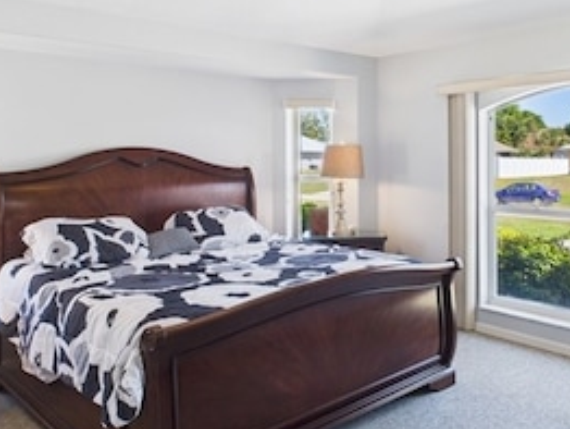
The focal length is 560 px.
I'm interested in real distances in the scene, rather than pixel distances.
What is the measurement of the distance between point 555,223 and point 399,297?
1.74 metres

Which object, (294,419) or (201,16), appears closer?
(294,419)

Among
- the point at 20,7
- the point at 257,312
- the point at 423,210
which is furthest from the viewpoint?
the point at 423,210

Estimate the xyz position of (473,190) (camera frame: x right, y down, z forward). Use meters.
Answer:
(1.55, -0.21, 4.44)

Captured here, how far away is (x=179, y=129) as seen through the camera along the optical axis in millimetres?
4802

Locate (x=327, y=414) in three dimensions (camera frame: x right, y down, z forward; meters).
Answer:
(0.24, 0.96, 2.95)

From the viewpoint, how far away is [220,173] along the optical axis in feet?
16.1

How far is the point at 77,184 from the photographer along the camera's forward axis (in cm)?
424

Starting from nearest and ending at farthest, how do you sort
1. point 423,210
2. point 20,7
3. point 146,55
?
point 20,7 < point 146,55 < point 423,210

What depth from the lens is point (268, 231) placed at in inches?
193

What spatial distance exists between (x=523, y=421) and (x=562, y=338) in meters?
1.21

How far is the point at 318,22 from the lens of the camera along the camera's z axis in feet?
12.5

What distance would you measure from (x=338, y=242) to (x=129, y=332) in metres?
2.53

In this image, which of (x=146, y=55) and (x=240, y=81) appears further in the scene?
(x=240, y=81)

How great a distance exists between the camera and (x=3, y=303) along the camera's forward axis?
3637 mm

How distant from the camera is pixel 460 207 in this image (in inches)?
176

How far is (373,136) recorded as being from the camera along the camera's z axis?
5168 mm

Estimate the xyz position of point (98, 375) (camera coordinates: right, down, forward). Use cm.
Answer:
(-73, 63, 254)

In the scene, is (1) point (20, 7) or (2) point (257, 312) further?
(1) point (20, 7)

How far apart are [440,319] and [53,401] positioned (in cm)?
214

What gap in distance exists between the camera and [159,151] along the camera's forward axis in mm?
4634

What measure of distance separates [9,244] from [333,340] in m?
2.33

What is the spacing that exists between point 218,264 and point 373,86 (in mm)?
2384
